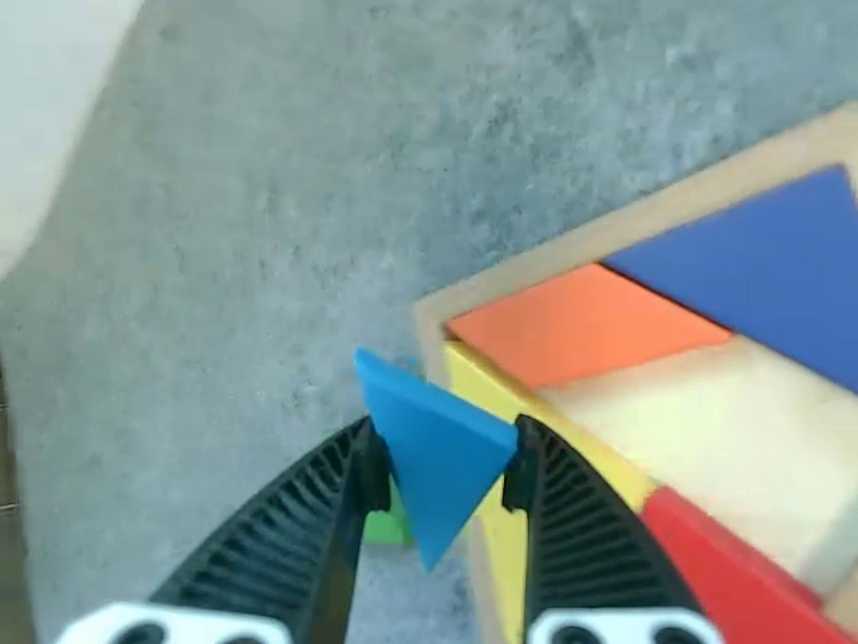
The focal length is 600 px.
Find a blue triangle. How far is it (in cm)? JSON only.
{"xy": [451, 448], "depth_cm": 11.6}
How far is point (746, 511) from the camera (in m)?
0.125
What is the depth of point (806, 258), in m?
0.112
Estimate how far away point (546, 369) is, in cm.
15.1
